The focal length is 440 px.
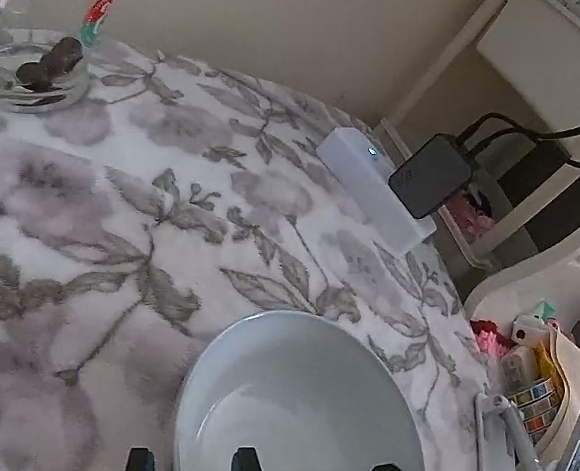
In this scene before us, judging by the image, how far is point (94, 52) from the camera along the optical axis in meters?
0.308

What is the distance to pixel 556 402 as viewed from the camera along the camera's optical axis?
0.310 metres

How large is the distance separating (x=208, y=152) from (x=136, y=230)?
98mm

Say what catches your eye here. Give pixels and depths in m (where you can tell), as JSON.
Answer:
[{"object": "pale blue-white bowl", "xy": [303, 402], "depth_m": 0.172}, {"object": "glass mug", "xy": [42, 20]}]

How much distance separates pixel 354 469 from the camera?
0.540 feet

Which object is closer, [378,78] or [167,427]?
[167,427]

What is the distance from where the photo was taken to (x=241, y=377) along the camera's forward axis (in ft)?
0.521

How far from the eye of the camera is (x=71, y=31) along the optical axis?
0.217 m

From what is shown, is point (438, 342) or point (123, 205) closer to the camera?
point (123, 205)

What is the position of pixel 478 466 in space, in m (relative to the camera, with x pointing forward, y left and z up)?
(0.263, -0.147, -0.152)

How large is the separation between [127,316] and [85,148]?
0.113 metres

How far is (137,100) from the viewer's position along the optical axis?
0.951 ft

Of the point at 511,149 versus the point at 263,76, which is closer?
the point at 263,76

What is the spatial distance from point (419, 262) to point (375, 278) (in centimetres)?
7.7

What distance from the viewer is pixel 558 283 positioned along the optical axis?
1.338ft

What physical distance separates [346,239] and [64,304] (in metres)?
0.208

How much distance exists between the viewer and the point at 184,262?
0.218 meters

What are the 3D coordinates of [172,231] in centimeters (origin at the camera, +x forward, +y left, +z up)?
(22.6, 6.1, 0.3)
